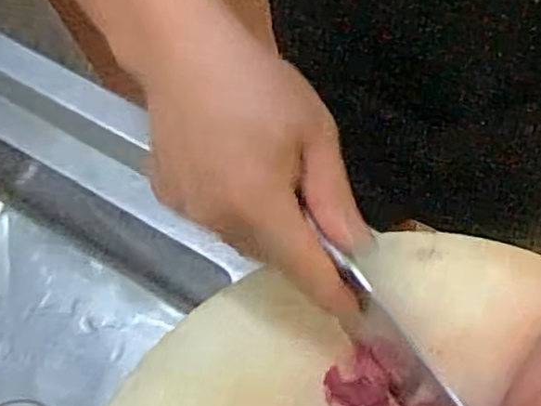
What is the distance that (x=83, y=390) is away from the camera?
78.8 cm

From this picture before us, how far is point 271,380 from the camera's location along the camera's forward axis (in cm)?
41.1

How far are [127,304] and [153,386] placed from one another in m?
0.397

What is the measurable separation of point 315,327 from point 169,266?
0.427 metres

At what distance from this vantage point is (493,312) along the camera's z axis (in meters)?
0.400

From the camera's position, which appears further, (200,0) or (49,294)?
(49,294)

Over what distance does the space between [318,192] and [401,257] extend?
112 millimetres

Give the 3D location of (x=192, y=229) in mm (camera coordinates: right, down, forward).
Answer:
(-52, 19, 510)

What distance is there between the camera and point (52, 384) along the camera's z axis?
31.49 inches

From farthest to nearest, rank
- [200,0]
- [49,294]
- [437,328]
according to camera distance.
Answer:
[49,294] → [437,328] → [200,0]

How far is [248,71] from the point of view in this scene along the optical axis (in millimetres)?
329

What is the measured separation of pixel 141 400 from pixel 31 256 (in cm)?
48.6

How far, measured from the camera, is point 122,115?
0.610m

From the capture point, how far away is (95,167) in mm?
572

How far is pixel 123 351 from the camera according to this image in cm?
79.4

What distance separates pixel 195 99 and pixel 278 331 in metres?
0.156

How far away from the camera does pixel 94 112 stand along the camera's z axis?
0.599 m

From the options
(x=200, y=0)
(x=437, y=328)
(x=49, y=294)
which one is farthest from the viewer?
(x=49, y=294)

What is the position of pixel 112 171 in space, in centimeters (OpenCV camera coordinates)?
(-11.7, -2.4, 56.6)

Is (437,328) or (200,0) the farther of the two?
(437,328)

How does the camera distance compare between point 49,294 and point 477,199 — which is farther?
point 49,294

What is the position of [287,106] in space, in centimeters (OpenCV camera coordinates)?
(0.9, -4.5, 32.9)

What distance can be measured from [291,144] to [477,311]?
0.167 metres
